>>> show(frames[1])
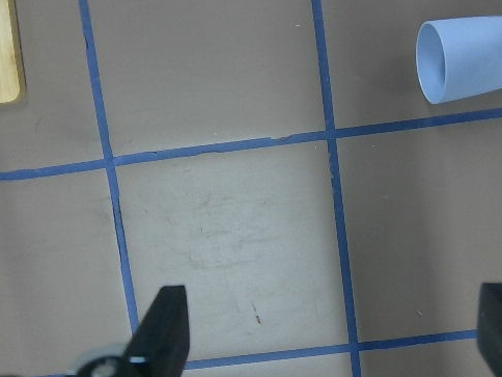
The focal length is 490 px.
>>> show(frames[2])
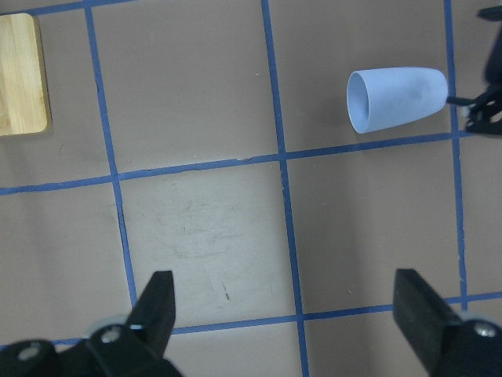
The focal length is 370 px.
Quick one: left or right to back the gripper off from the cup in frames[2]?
left

